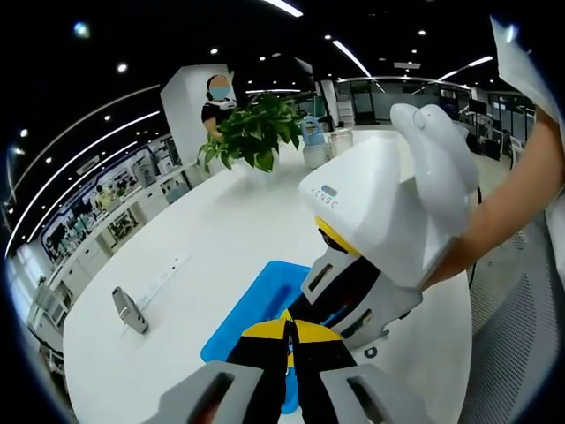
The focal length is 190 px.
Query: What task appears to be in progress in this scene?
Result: A person appears to be using a handheld gripper device to manipulate an item at the blue object on the table.
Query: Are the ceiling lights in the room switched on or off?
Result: Switched on
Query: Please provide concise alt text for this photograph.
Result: A wide-angle view of a white table in an office, with a leafy green plant, a blue object and a white handheld device with black and yellow fingers.
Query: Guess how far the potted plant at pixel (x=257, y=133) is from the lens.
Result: roughly 0.475 meters
